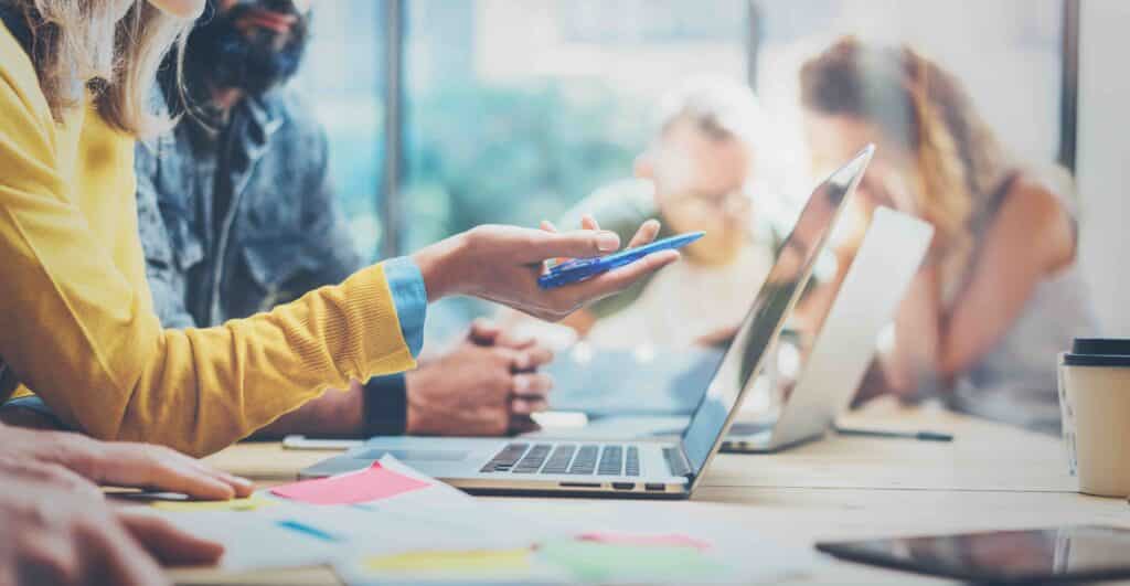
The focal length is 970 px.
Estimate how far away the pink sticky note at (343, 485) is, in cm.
79.3
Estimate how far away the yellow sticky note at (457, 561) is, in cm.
55.8
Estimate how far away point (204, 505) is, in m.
0.729
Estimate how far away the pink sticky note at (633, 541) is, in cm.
62.0
